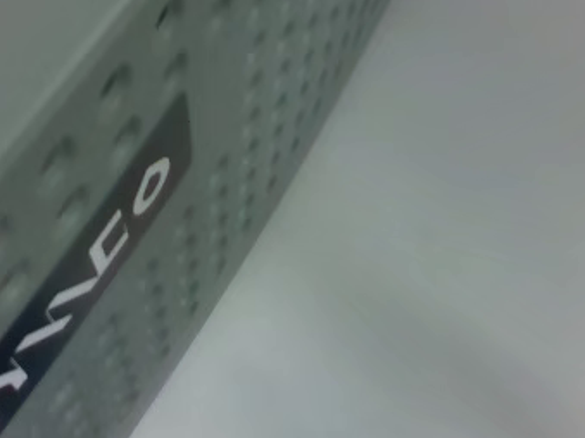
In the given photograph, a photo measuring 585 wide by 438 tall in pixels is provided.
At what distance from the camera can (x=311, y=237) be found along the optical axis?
9.49 inches

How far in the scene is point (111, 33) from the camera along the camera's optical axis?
0.079 m

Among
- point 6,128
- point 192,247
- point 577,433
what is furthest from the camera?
point 577,433

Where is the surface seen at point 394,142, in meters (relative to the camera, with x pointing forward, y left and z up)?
(0.253, -0.024, 0.018)

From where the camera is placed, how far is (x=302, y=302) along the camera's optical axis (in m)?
0.235

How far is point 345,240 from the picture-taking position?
242 mm

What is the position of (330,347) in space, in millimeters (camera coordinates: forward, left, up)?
(231, -8, -28)

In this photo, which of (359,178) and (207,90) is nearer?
(207,90)

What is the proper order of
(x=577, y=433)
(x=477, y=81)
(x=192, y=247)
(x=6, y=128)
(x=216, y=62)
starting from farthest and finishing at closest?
(x=477, y=81) > (x=577, y=433) > (x=192, y=247) > (x=216, y=62) > (x=6, y=128)

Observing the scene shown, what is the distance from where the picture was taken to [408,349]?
232 mm

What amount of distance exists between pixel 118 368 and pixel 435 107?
0.400 feet

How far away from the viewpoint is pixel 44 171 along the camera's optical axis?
0.100 meters

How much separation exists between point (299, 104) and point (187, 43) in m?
0.077

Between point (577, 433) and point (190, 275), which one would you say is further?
point (577, 433)

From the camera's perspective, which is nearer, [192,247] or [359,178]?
[192,247]

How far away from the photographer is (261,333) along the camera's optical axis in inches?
9.09

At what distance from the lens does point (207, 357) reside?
0.747 ft

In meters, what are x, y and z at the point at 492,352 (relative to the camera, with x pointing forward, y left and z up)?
(0.234, -0.044, -0.029)

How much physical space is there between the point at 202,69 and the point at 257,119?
40mm

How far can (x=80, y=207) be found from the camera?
0.372 feet

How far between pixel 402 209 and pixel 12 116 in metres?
0.178

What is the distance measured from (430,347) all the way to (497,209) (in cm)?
3.8

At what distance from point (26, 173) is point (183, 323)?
10.0 centimetres
